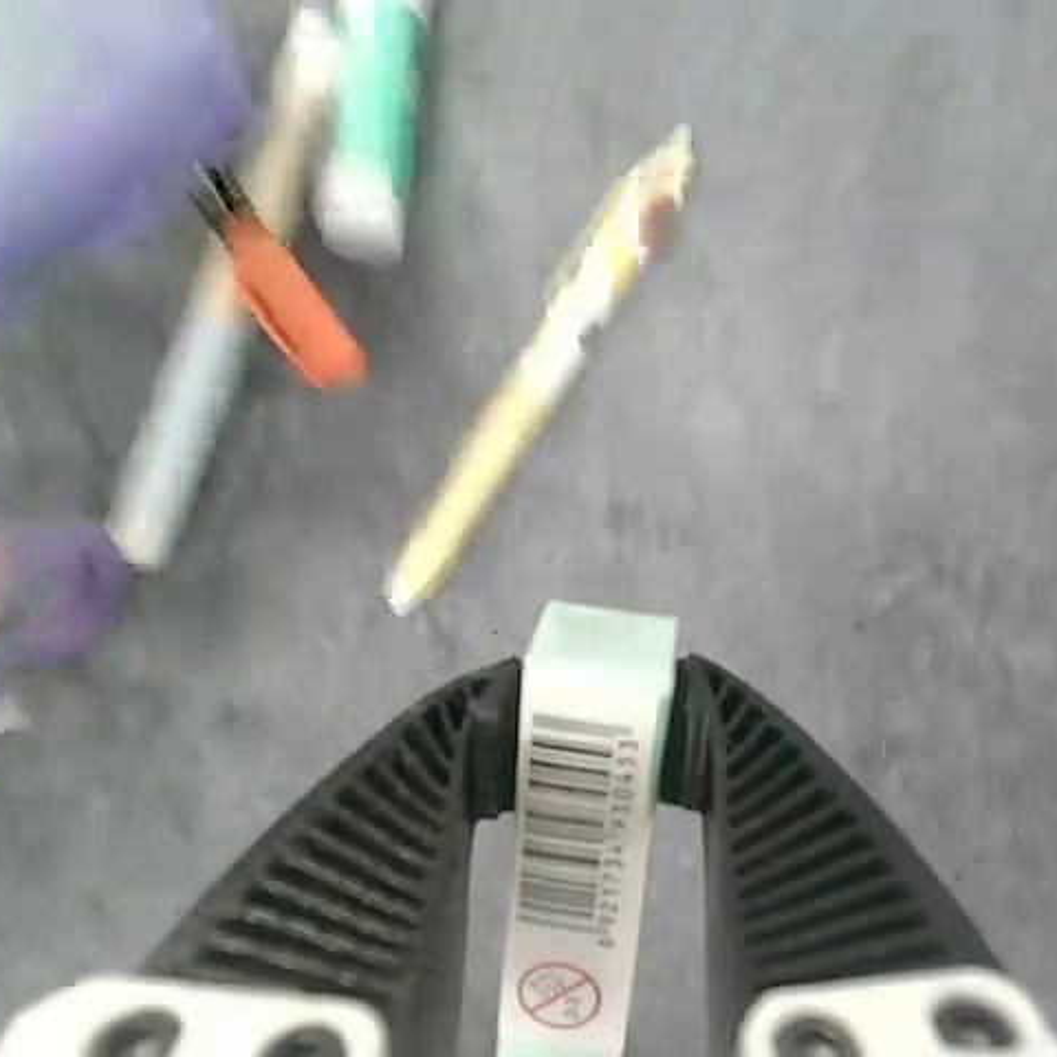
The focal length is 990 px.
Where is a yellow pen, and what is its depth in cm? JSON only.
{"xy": [626, 230], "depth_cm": 27.6}
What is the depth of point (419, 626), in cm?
26.0
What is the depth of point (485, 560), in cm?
26.4
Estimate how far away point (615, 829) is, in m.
0.12
